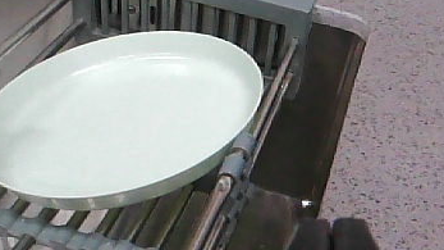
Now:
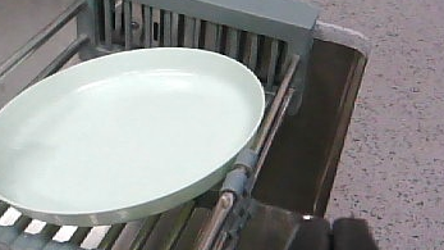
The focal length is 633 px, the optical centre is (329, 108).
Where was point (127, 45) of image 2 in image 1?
[124, 29]
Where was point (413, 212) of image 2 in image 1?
[412, 195]
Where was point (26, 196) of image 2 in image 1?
[23, 180]
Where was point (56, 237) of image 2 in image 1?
[54, 221]
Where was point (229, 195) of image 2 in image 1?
[227, 179]
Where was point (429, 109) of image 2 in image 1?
[428, 93]
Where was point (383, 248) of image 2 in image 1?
[382, 234]
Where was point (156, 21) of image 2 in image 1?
[153, 4]
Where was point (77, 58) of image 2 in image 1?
[73, 42]
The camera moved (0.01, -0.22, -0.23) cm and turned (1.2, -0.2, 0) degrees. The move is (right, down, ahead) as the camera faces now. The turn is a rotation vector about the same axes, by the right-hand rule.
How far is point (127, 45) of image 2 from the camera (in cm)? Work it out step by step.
In image 1: (124, 29)
Lens distortion: small
Corrected for the turn = (124, 29) rotated by (-1.2, 0.2, 0) degrees = (127, 43)
Disparity in y = 43 − 45 = -2 px, too small to triangulate
Depth by eye ≈ 52.6 cm
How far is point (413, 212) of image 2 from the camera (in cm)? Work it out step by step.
In image 1: (412, 195)
Lens distortion: small
Corrected for the turn = (412, 195) rotated by (-1.2, 0.2, 0) degrees = (415, 209)
Disparity in y = 209 − 212 = -3 px, too small to triangulate
Depth by eye ≈ 35.1 cm
